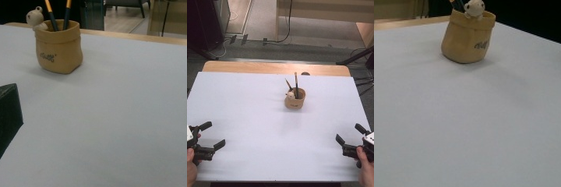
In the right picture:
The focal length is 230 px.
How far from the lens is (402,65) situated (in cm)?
34.8

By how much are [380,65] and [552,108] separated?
0.821 feet

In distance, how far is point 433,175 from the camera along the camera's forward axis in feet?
0.61

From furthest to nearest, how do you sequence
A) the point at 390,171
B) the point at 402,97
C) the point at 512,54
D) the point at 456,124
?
the point at 512,54 > the point at 402,97 > the point at 456,124 > the point at 390,171

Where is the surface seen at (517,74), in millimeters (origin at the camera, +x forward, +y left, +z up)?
(410, -83, 32)

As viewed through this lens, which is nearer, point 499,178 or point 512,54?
point 499,178

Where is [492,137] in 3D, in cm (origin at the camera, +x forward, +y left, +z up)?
(24.8, -2.5, -4.6)

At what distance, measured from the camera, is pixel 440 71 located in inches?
14.12

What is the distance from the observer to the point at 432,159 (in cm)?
20.0

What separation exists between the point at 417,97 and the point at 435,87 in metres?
0.04

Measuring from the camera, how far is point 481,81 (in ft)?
1.17

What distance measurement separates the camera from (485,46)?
0.41 metres

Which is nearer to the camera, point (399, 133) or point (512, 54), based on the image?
point (399, 133)

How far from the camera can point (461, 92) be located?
31.5cm

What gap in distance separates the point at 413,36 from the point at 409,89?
0.21 metres

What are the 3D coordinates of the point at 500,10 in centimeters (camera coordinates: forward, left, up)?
(116.9, -15.4, 40.0)

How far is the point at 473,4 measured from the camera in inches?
13.76

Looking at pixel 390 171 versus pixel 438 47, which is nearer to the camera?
pixel 390 171

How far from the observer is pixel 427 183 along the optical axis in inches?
7.01

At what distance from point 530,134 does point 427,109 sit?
0.12 m

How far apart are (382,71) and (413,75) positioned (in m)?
0.04

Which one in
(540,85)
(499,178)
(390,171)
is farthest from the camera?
(540,85)

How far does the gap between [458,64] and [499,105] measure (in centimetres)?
12.1
